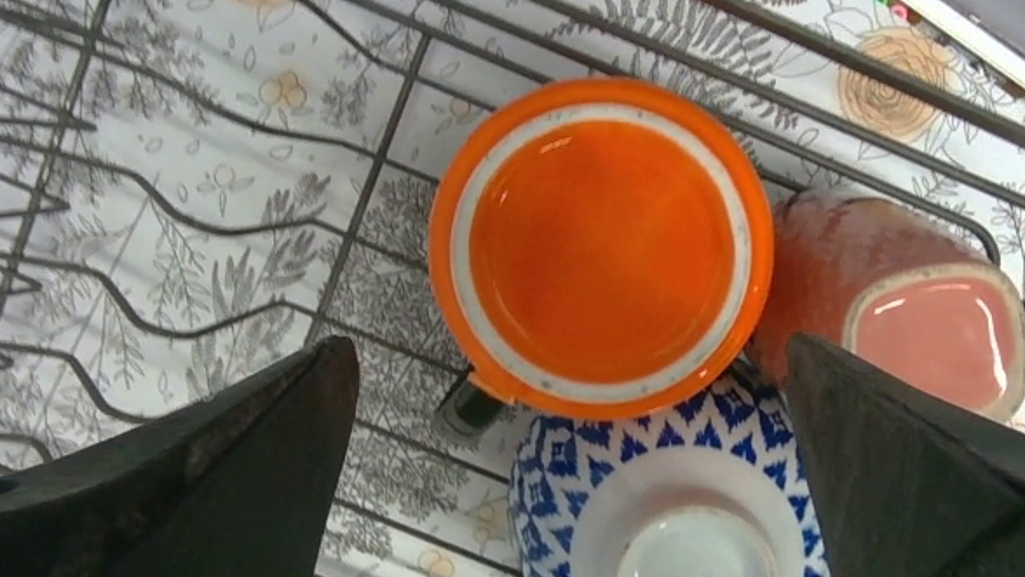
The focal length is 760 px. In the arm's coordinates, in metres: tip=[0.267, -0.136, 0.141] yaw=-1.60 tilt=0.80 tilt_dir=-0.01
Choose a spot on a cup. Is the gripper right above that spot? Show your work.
Cup: pixel (600, 225)
Where the gripper would land: (573, 327)
Offset right in the image ≈ 0.006 m
Offset up in the image ≈ 0.024 m
Image right, in the arm's axes = (cos(yaw), sin(yaw)) = (cos(-1.60), sin(-1.60)) = (-0.029, -1.000)
Image up, in the arm's axes = (-sin(yaw), cos(yaw)) = (1.000, -0.029)
Move = offset right * image right + offset up * image up = 0.006 * (-0.029, -1.000) + 0.024 * (1.000, -0.029) = (0.024, -0.007) m
Goal = tip + move = (0.267, -0.136) + (0.024, -0.007) = (0.291, -0.143) m
Length of the move = sqrt(0.024^2 + (-0.007)^2) = 0.025 m
Lined up (within 0.02 m)? 0.025 >= 0.02, so no
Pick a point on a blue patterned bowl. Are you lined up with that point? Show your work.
Blue patterned bowl: pixel (661, 504)
Where the gripper would land: (573, 327)
Offset right in the image ≈ 0.024 m
Offset up in the image ≈ -0.056 m
Image right, in the arm's axes = (cos(yaw), sin(yaw)) = (cos(-1.60), sin(-1.60)) = (-0.029, -1.000)
Image up, in the arm's axes = (-sin(yaw), cos(yaw)) = (1.000, -0.029)
Move = offset right * image right + offset up * image up = 0.024 * (-0.029, -1.000) + (-0.056) * (1.000, -0.029) = (-0.057, -0.022) m
Goal = tip + move = (0.267, -0.136) + (-0.057, -0.022) = (0.210, -0.158) m
Length of the move = sqrt((-0.057)^2 + (-0.022)^2) = 0.061 m
Lined up (within 0.02 m)? 0.061 >= 0.02, so no
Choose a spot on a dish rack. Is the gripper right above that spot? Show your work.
Dish rack: pixel (56, 67)
Where the gripper would land: (573, 327)
Offset right in the image ≈ -0.199 m
Offset up in the image ≈ 0.082 m
Image right, in the arm's axes = (cos(yaw), sin(yaw)) = (cos(-1.60), sin(-1.60)) = (-0.029, -1.000)
Image up, in the arm's axes = (-sin(yaw), cos(yaw)) = (1.000, -0.029)
Move = offset right * image right + offset up * image up = -0.199 * (-0.029, -1.000) + 0.082 * (1.000, -0.029) = (0.088, 0.197) m
Goal = tip + move = (0.267, -0.136) + (0.088, 0.197) = (0.355, 0.061) m
Length of the move = sqrt(0.088^2 + 0.197^2) = 0.216 m
Lined up (within 0.02 m)? 0.216 >= 0.02, so no
